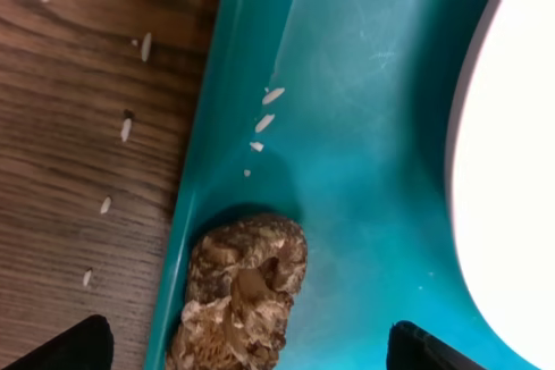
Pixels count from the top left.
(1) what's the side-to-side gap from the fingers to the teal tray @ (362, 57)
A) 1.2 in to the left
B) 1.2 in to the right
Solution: B
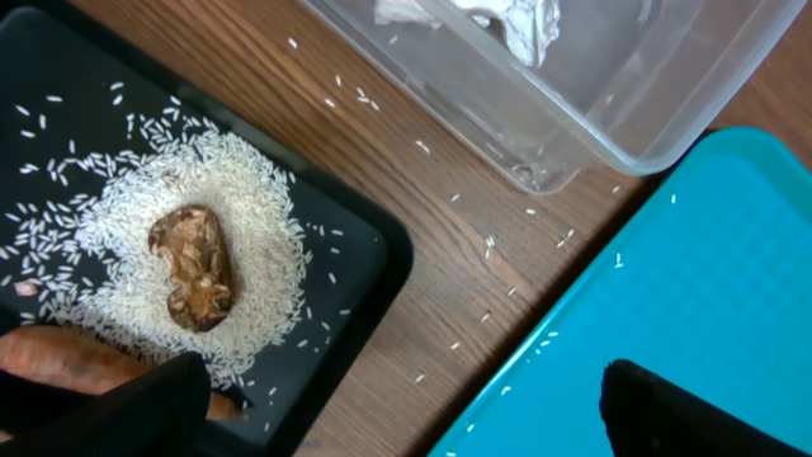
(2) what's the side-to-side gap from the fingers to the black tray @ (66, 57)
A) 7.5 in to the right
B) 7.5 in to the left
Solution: B
